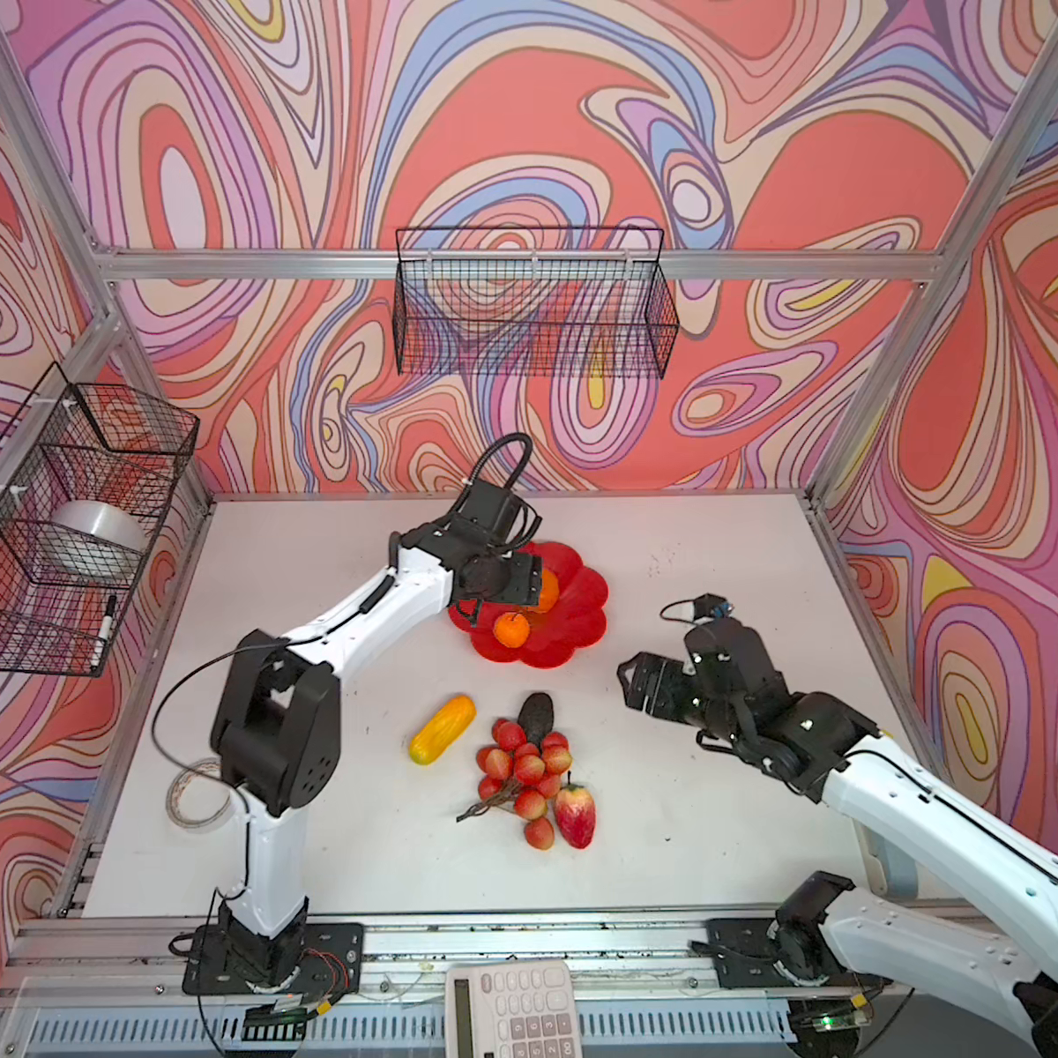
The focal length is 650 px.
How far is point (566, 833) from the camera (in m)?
0.82
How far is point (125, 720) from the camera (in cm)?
98.9
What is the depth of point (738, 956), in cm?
74.5
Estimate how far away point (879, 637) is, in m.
1.09
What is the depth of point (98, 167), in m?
0.84
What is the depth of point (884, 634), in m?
1.09
